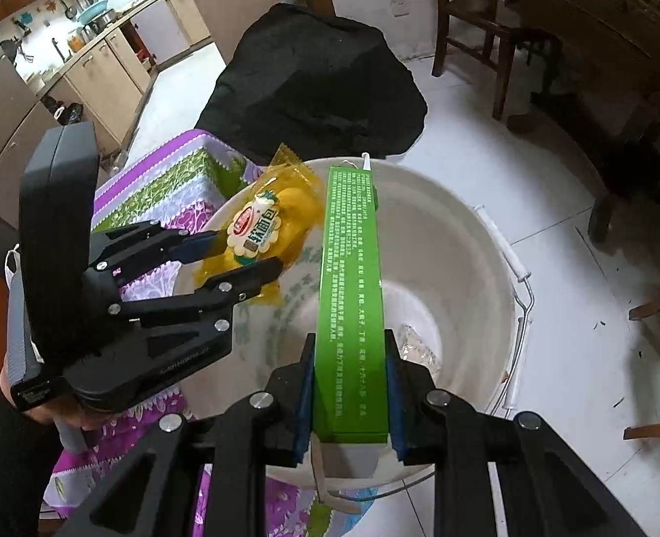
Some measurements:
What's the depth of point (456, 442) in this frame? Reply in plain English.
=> 58 millimeters.
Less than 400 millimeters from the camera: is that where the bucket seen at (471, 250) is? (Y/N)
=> Y
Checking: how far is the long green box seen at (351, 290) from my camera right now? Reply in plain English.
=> Depth: 116 millimeters.
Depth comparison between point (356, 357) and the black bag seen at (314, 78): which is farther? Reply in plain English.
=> The black bag seen at (314, 78) is more distant.
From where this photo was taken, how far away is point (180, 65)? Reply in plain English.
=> Its depth is about 2143 millimeters.
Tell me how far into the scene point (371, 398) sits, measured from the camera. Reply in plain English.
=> It's 90 millimeters away.
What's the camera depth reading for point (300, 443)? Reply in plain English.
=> The camera is 69 millimeters from point (300, 443).
